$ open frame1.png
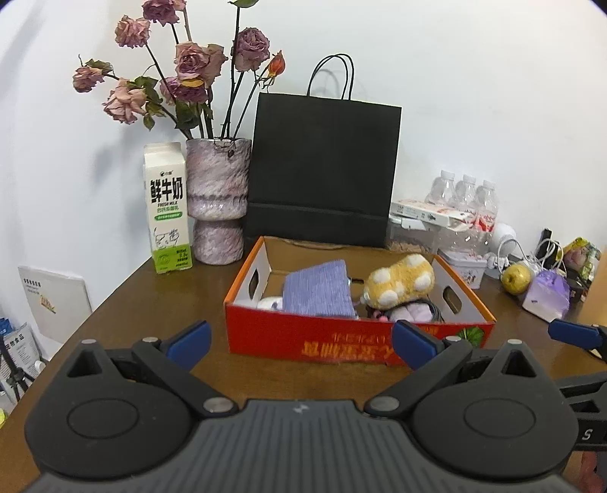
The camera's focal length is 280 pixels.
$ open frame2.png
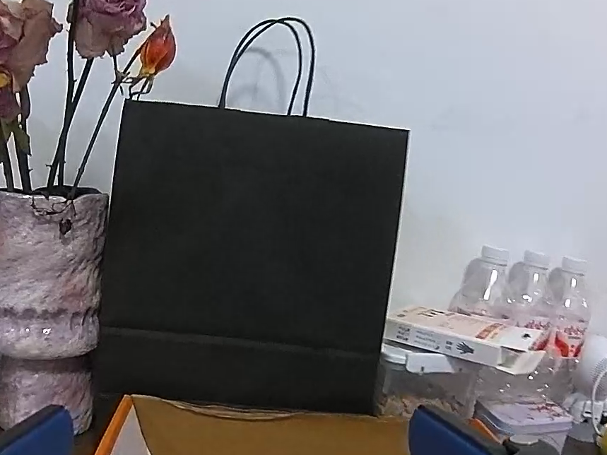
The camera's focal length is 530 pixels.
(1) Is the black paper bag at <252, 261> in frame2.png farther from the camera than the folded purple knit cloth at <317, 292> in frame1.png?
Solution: Yes.
